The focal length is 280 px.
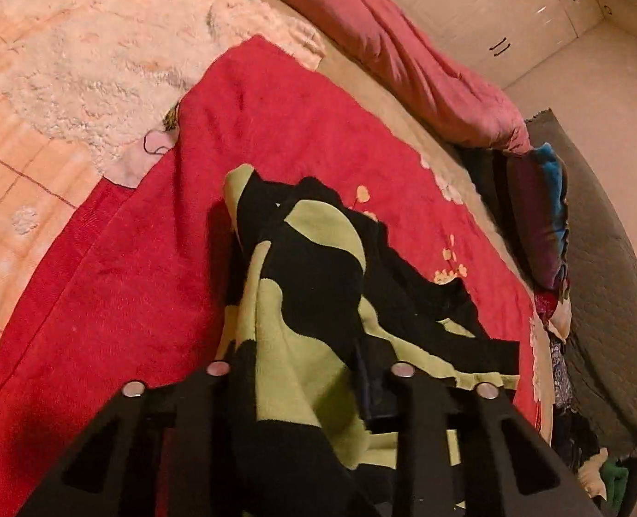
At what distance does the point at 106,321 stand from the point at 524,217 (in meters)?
0.86

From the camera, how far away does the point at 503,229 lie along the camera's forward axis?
2.319 feet

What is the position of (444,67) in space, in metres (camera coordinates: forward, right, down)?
(0.544, 0.323, -0.477)

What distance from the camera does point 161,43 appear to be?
0.604 feet

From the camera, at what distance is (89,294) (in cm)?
9.7

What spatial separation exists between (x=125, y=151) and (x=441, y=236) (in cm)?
35.2

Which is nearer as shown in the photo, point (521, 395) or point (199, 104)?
point (199, 104)

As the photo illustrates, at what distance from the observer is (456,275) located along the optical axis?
13.55 inches

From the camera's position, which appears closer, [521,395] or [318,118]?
[318,118]

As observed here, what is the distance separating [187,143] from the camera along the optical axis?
0.15m

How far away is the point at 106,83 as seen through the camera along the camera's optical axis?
0.14 metres

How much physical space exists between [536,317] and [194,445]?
101.7 cm

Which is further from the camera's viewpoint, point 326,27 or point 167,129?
point 326,27

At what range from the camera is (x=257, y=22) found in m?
0.32

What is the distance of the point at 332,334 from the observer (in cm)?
11.0

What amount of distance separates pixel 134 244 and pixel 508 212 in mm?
839

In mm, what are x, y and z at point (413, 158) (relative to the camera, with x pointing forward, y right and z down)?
(380, 140, -144)
